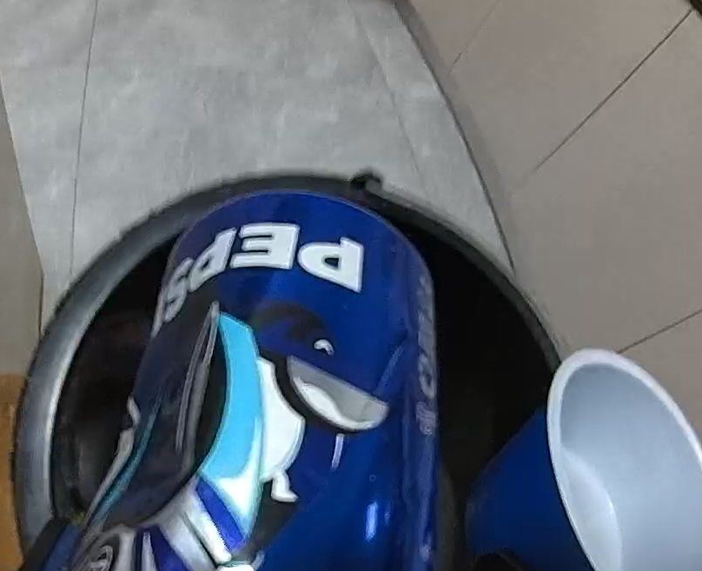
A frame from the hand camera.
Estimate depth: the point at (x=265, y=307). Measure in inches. approx. 3.8 in
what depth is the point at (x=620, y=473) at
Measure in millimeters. approx. 178 mm
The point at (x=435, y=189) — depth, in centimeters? approx. 125.6 cm
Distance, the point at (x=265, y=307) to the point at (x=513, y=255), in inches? approx. 47.4 in
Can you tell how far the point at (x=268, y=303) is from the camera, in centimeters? approx. 9.7 cm
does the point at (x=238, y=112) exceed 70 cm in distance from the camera yes
